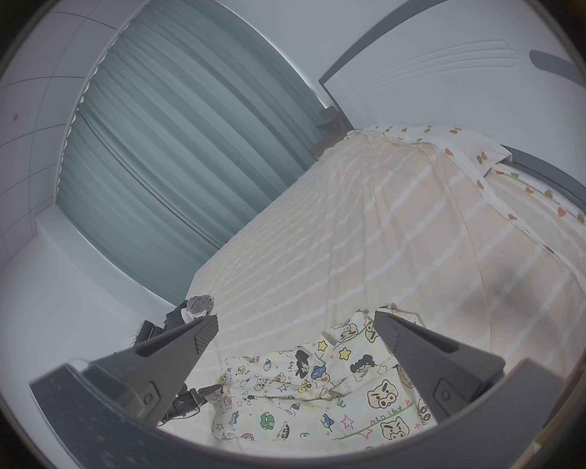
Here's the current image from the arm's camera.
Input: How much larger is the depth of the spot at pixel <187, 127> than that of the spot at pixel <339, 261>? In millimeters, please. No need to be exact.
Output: ~685 mm
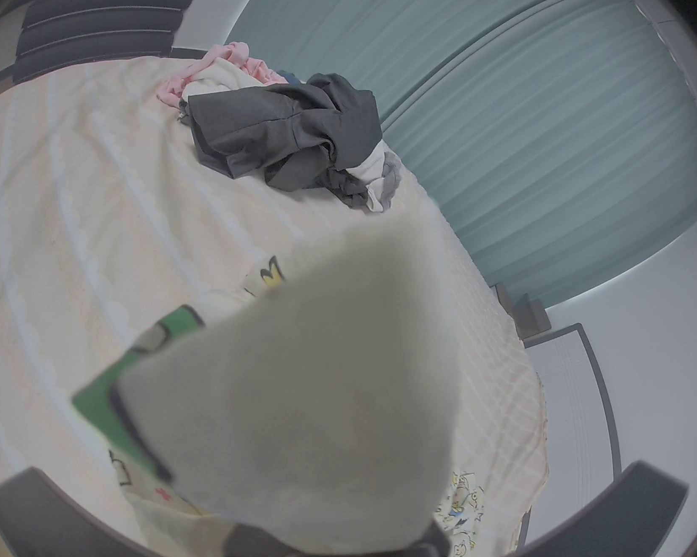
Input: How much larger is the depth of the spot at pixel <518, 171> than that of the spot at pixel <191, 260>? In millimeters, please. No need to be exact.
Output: ~850 mm
